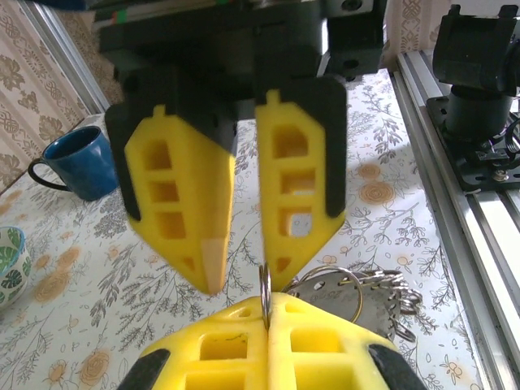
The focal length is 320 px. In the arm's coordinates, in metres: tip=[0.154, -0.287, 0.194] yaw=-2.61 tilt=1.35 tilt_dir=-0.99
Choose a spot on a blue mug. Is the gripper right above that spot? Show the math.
Blue mug: pixel (78, 156)
Where the gripper would land: below the image
Error right in the image ≈ -0.285 m
Error up in the image ≈ 0.323 m
Image right, in the arm's axes = (cos(yaw), sin(yaw)) = (cos(-2.61), sin(-2.61)) = (-0.862, -0.507)
Image up, in the arm's axes = (-sin(yaw), cos(yaw)) = (0.507, -0.862)
Move = error right × image right + error up × image up = -0.285 × (-0.862, -0.507) + 0.323 × (0.507, -0.862) = (0.409, -0.134) m
Target = tip + move = (0.154, -0.287) + (0.409, -0.134) = (0.563, -0.421) m
Distance to move = √(0.409² + (-0.134)²) = 0.430 m
Lined up (within 0.02 m)? 0.430 ≥ 0.02, so no
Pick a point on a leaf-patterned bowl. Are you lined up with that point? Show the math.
Leaf-patterned bowl: pixel (15, 262)
Where the gripper would land: below the image
Error right in the image ≈ -0.312 m
Error up in the image ≈ 0.172 m
Image right, in the arm's axes = (cos(yaw), sin(yaw)) = (cos(-2.61), sin(-2.61)) = (-0.862, -0.507)
Image up, in the arm's axes = (-sin(yaw), cos(yaw)) = (0.507, -0.862)
Move = error right × image right + error up × image up = -0.312 × (-0.862, -0.507) + 0.172 × (0.507, -0.862) = (0.356, 0.010) m
Target = tip + move = (0.154, -0.287) + (0.356, 0.010) = (0.510, -0.277) m
Distance to move = √(0.356² + 0.010²) = 0.356 m
Lined up (within 0.02 m)? 0.356 ≥ 0.02, so no
